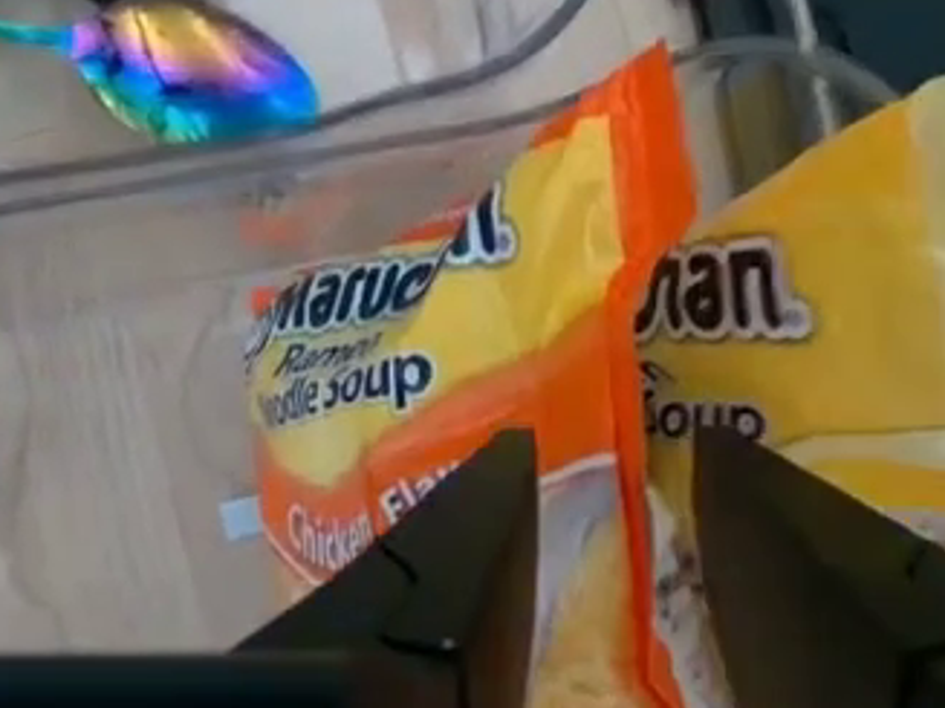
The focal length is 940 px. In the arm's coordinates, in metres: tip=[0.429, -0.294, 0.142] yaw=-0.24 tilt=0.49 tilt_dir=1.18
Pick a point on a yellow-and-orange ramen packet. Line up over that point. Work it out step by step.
Yellow-and-orange ramen packet: at (432, 414)
Where the gripper would land: (589, 457)
Offset right in the picture: about -0.022 m
Offset up in the picture: about 0.006 m
Picture right, in the arm's axes = (cos(yaw), sin(yaw)) = (cos(-0.24), sin(-0.24)) = (0.971, -0.238)
Picture up, in the arm's axes = (-sin(yaw), cos(yaw)) = (0.238, 0.971)
Move = offset right * picture right + offset up * picture up = -0.022 * (0.971, -0.238) + 0.006 * (0.238, 0.971) = (-0.020, 0.011) m
Goal = tip + move = (0.429, -0.294) + (-0.020, 0.011) = (0.409, -0.283) m
Distance to move = sqrt((-0.020)^2 + 0.011^2) = 0.023 m
Already lined up (within 0.02 m)? 0.023 >= 0.02, so no
